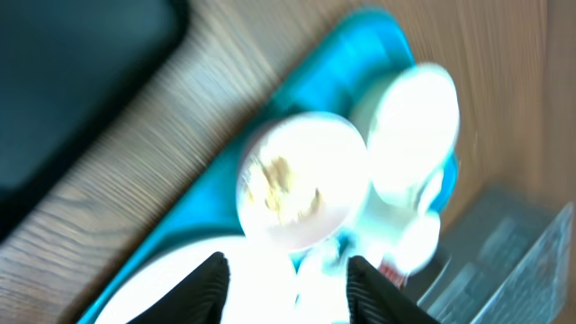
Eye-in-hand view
proximity winner pixel (164, 218) vs pixel (500, 191) = pixel (164, 218)
spatial distance pixel (500, 191) to pixel (159, 277) (centimetres) = 50
depth reading for pixel (405, 136) (centimetres) = 30
distant one of pixel (60, 46), pixel (443, 183) = pixel (443, 183)
pixel (249, 213) depth estimate (centimetres) = 25
pixel (159, 277) depth value (centimetres) = 24
pixel (60, 46) to pixel (405, 136) straight line (centimetres) = 29
direct distance pixel (164, 218)–pixel (249, 213) (centimetres) = 7
